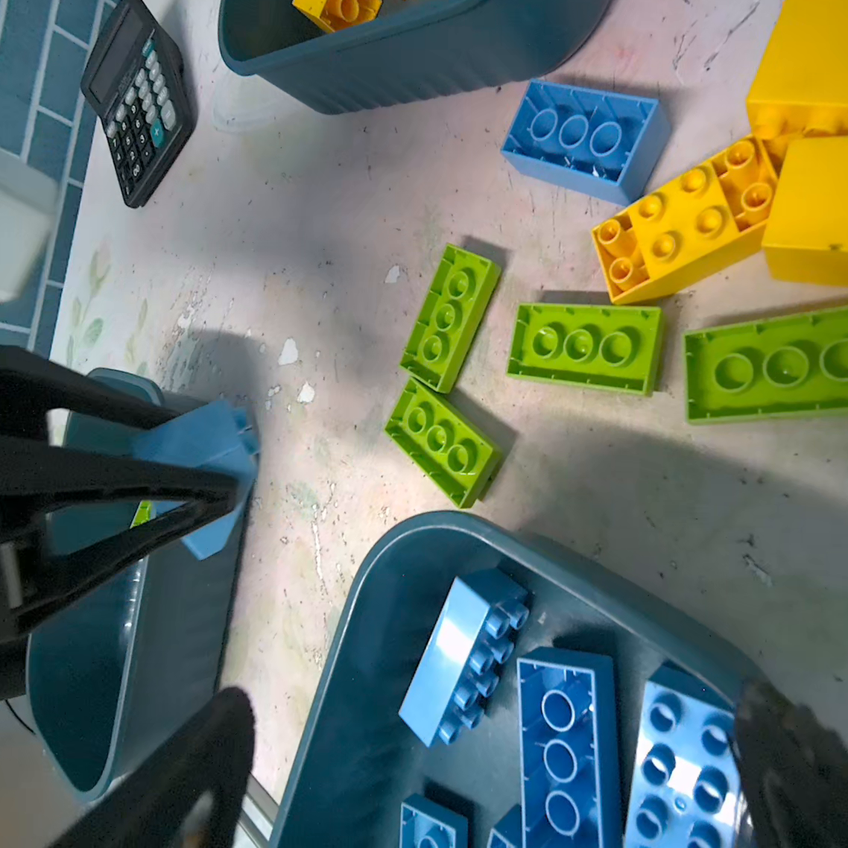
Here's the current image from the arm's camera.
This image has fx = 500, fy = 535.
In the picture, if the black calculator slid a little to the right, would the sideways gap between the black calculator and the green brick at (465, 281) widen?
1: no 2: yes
1: no
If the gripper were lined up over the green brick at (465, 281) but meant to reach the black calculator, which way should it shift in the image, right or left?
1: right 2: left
2: left
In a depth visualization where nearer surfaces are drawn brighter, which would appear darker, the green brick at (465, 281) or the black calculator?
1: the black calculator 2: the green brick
1: the black calculator
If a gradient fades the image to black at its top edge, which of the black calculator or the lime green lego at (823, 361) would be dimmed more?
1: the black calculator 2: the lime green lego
1: the black calculator
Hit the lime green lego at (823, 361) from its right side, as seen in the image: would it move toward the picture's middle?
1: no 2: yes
2: yes
